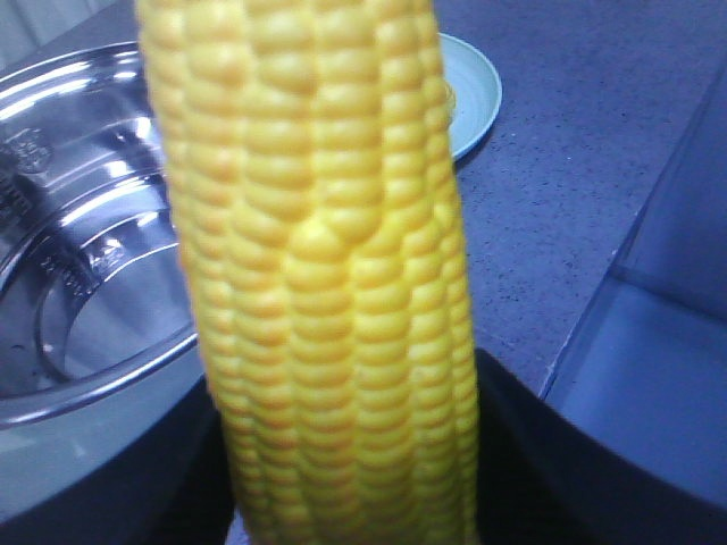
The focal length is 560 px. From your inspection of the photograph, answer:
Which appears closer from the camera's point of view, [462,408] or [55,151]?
[462,408]

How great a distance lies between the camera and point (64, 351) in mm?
321

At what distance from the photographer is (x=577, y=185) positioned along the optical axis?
417 mm

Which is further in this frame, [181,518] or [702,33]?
[702,33]

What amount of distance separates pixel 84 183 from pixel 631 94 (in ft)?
1.415

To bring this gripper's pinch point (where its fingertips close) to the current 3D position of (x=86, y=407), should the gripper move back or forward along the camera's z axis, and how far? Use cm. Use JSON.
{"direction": "forward", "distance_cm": 7.1}

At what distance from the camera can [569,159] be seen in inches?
17.12

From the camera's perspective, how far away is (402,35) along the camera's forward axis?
0.071 metres

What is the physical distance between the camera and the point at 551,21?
0.556m

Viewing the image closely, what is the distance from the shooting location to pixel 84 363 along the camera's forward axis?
32.1cm

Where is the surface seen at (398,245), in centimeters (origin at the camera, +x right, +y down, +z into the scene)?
(0.7, -0.1, 7.7)

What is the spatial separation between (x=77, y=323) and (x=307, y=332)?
12.11 inches

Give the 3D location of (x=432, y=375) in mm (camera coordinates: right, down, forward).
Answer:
(12, 19, 83)

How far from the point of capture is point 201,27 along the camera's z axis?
0.226ft

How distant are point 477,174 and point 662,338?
98.7 centimetres

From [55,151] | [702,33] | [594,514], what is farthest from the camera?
[702,33]

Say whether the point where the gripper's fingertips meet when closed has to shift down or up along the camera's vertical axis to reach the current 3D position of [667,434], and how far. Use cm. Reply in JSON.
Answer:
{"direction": "down", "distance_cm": 32.1}

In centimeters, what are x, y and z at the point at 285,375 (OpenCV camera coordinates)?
(-0.9, 1.8, 7.9)

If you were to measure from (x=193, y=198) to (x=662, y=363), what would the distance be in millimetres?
1292

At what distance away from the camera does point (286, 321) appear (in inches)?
3.01

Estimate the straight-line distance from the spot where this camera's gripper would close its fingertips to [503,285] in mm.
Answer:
268

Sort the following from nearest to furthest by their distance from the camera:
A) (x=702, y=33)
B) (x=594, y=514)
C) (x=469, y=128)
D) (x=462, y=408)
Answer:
(x=594, y=514), (x=462, y=408), (x=469, y=128), (x=702, y=33)

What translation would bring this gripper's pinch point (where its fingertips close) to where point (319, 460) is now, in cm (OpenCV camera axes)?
(-0.5, 0.1, -3.8)

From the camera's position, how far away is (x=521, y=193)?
1.372 feet

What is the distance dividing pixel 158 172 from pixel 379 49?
1.072ft

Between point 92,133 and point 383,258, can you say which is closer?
point 383,258
